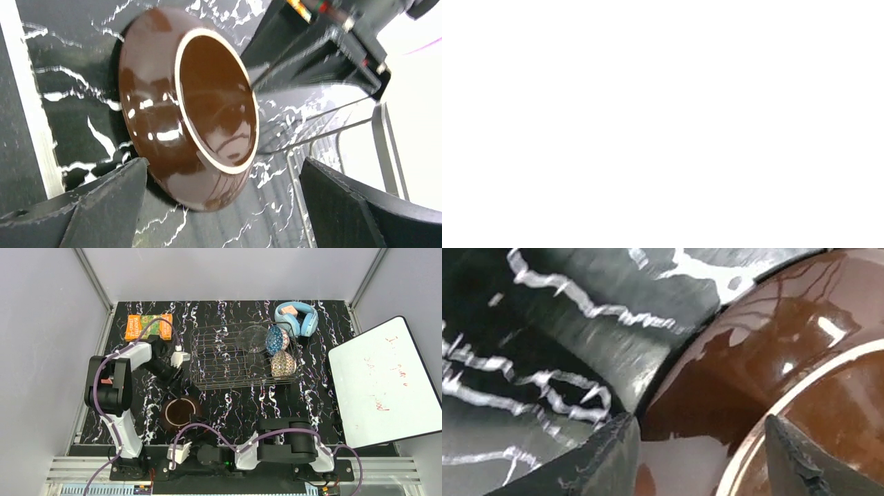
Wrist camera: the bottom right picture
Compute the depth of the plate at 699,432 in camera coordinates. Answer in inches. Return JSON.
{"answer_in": 5.8}
